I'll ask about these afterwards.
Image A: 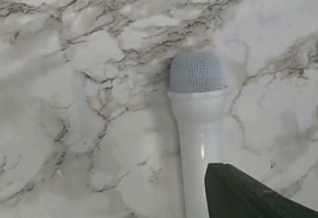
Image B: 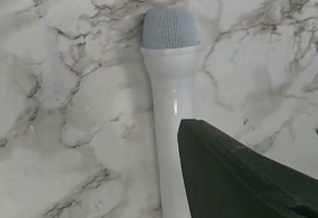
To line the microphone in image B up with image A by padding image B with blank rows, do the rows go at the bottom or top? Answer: Top.
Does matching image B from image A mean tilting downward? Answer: Yes.
